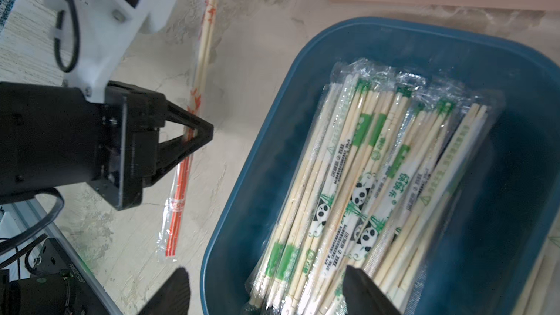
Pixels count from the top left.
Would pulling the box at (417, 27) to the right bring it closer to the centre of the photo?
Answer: No.
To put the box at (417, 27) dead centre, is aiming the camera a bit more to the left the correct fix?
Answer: No.
